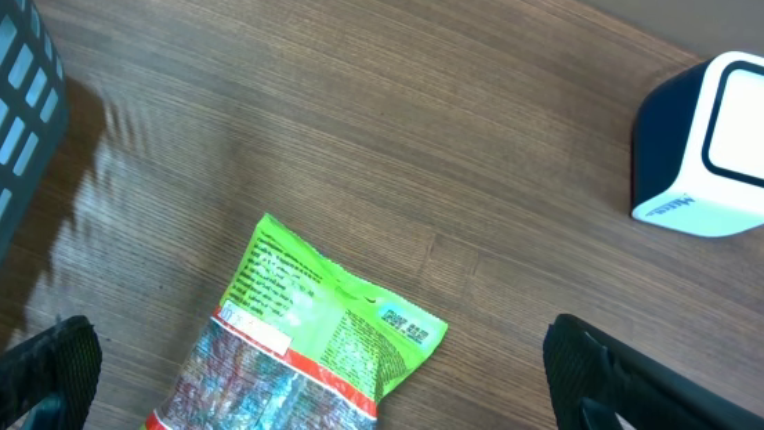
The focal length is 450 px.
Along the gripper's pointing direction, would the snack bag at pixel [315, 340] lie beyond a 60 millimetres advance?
yes
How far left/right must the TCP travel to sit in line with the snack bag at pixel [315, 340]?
That's 4 millimetres left.
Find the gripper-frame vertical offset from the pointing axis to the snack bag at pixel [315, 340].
It's 132 millimetres down.
